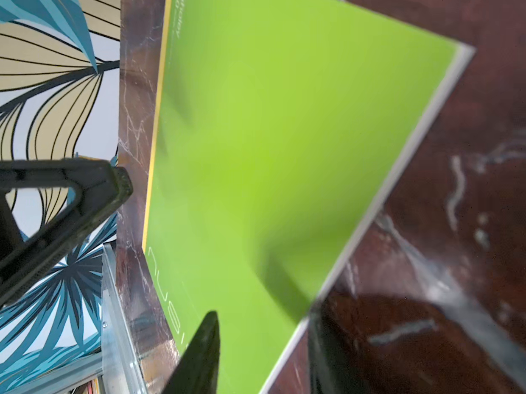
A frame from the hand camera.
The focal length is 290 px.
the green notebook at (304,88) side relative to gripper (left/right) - Right
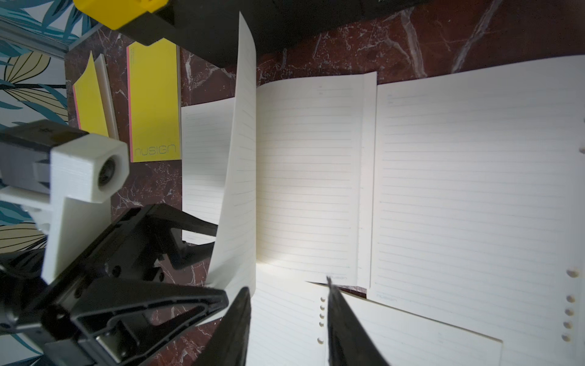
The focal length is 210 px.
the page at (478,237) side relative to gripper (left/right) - Right
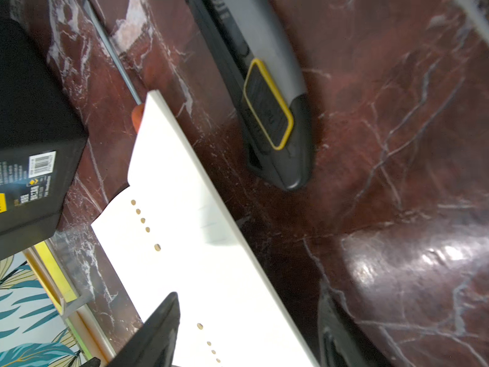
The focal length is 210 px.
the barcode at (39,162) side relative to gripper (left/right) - Left
